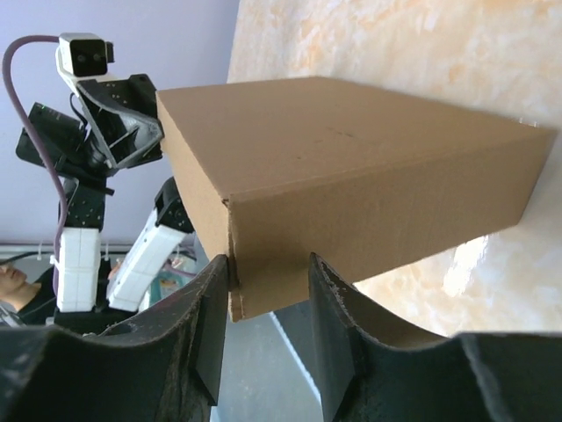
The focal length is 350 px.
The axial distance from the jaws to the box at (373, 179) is 2.5 centimetres.
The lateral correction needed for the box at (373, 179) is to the right.
